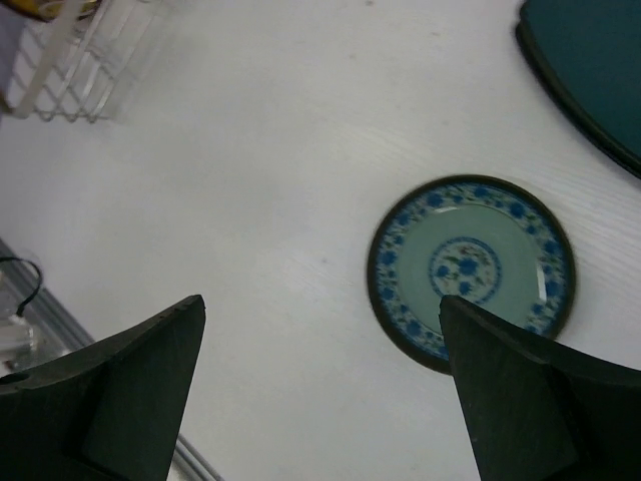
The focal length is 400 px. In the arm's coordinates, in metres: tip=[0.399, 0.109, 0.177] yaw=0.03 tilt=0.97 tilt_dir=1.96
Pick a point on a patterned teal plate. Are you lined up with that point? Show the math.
Patterned teal plate: pixel (471, 266)
Spot straight below the gripper: (429, 278)
Offset right in the picture ≈ 0.032 m
Offset up in the picture ≈ 0.010 m
Picture right, in the arm's axes = (cos(yaw), sin(yaw)) = (cos(0.03), sin(0.03)) = (1.000, 0.030)
Picture up, in the arm's axes = (-sin(yaw), cos(yaw)) = (-0.030, 1.000)
Move = offset right × picture right + offset up × picture up = 0.032 × (1.000, 0.030) + 0.010 × (-0.030, 1.000) = (0.032, 0.011) m
Goal = tip + move = (0.399, 0.109) + (0.032, 0.011) = (0.431, 0.120) m
Length of the move = √(0.032² + 0.011²) = 0.034 m
Lined up (within 0.02 m)? 0.034 ≥ 0.02, so no
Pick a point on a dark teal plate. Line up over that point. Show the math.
Dark teal plate: pixel (591, 71)
Spot straight below the gripper: (429, 278)
Offset right in the picture ≈ 0.111 m
Offset up in the picture ≈ 0.135 m
Picture right, in the arm's axes = (cos(yaw), sin(yaw)) = (cos(0.03), sin(0.03)) = (1.000, 0.030)
Picture up, in the arm's axes = (-sin(yaw), cos(yaw)) = (-0.030, 1.000)
Move = offset right × picture right + offset up × picture up = 0.111 × (1.000, 0.030) + 0.135 × (-0.030, 1.000) = (0.107, 0.138) m
Goal = tip + move = (0.399, 0.109) + (0.107, 0.138) = (0.506, 0.247) m
Length of the move = √(0.107² + 0.138²) = 0.175 m
Lined up already (within 0.02 m)? 0.175 ≥ 0.02, so no
